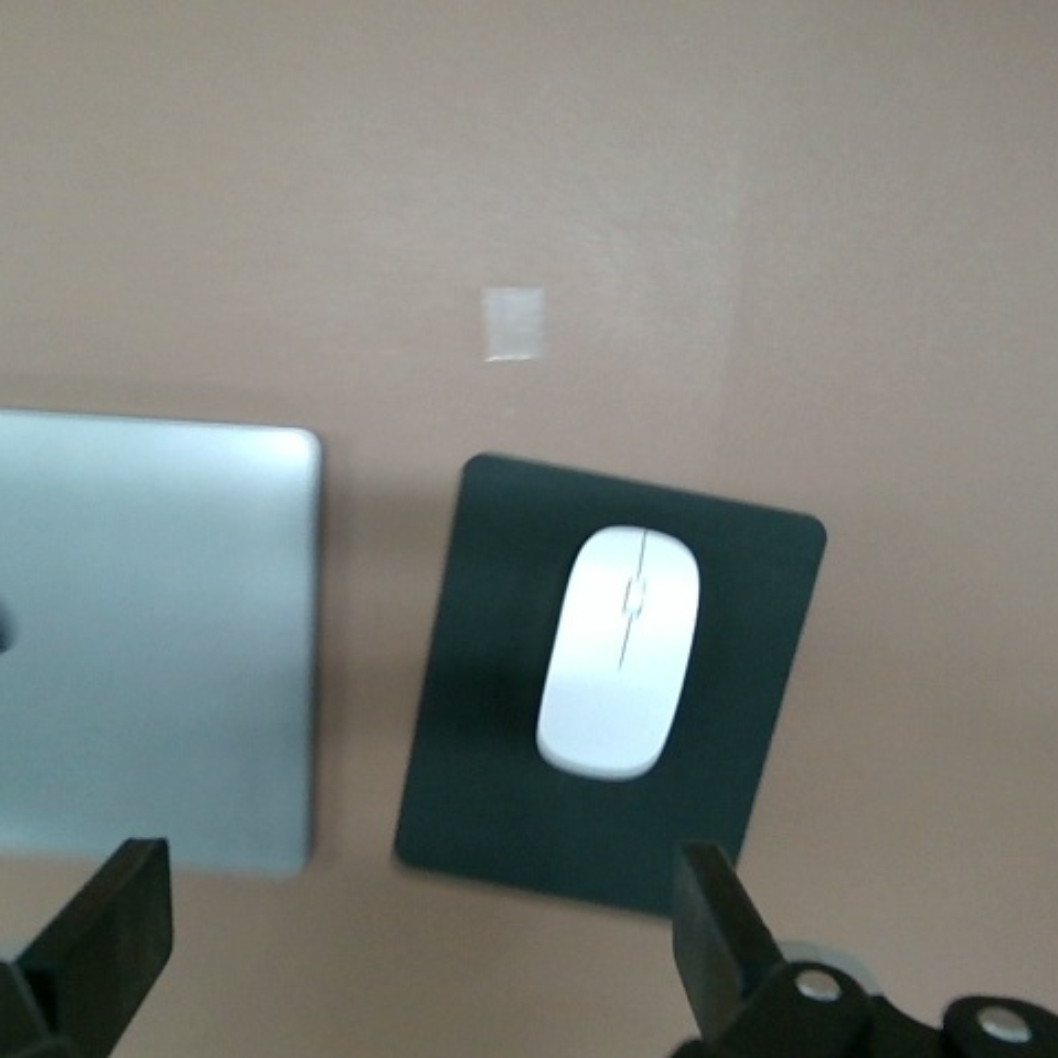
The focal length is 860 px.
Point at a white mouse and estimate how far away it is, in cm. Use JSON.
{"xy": [627, 629], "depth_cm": 37.5}
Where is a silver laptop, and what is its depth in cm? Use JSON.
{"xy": [42, 618], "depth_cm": 38.1}
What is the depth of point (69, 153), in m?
0.357
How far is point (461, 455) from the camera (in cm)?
37.5
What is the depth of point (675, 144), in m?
0.347
